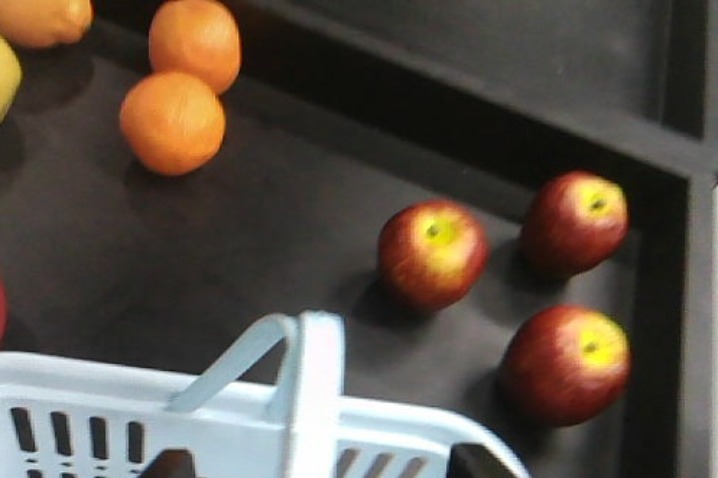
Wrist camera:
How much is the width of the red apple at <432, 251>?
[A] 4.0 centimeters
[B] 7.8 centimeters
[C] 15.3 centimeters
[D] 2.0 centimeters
B
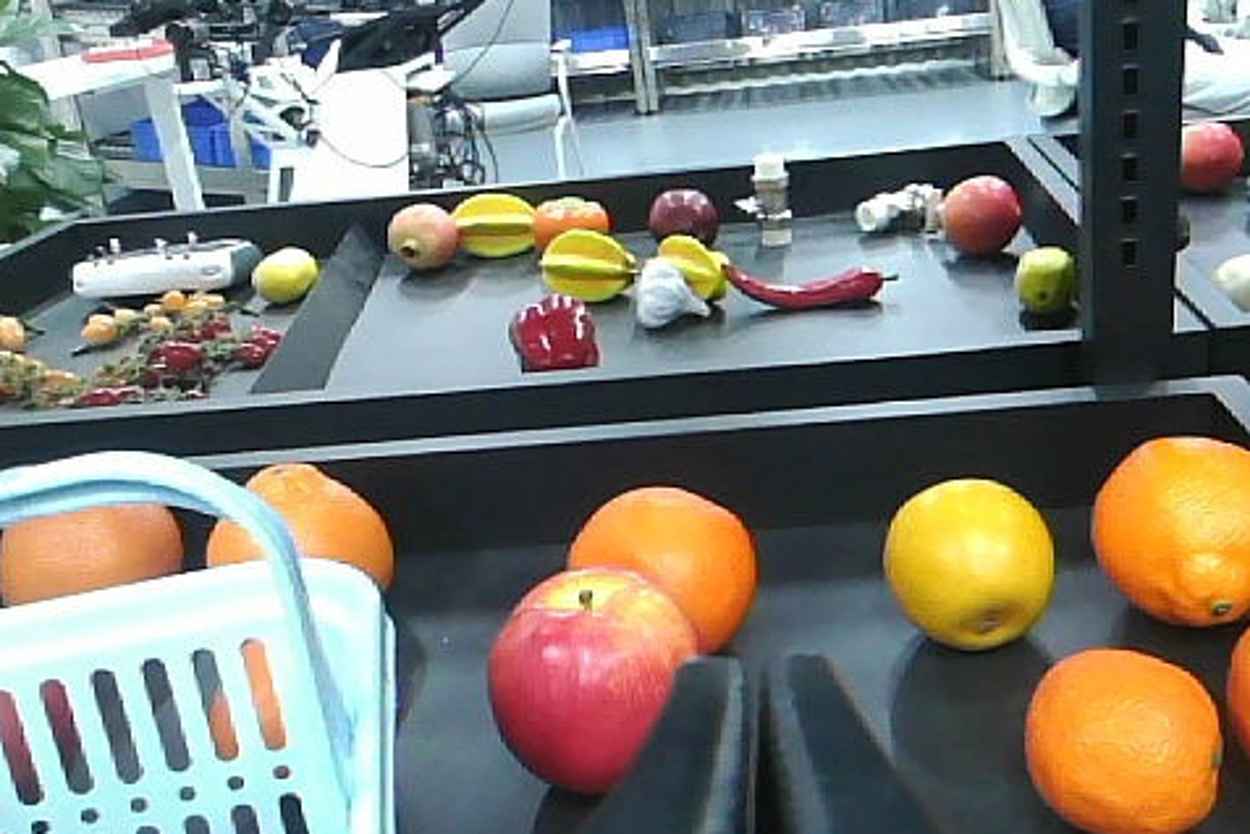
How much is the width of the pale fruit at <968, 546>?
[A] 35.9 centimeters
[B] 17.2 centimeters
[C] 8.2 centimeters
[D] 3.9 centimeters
C
